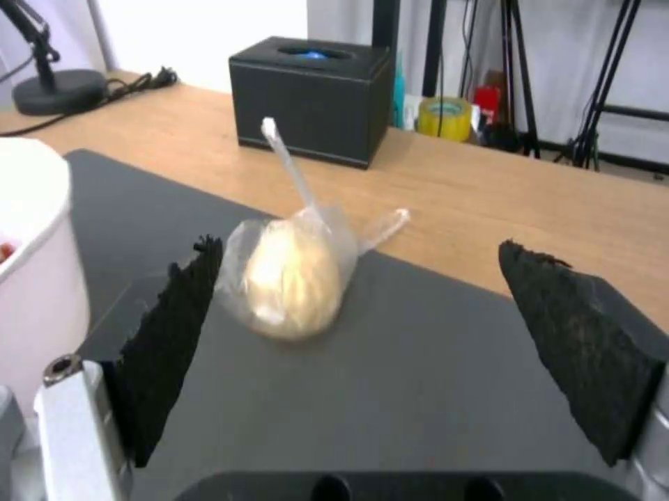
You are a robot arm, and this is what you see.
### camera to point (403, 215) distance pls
0.389 m

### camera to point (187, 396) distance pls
0.240 m

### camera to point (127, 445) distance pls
0.075 m

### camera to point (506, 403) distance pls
0.236 m

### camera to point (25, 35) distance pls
0.608 m

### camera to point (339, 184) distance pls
0.447 m

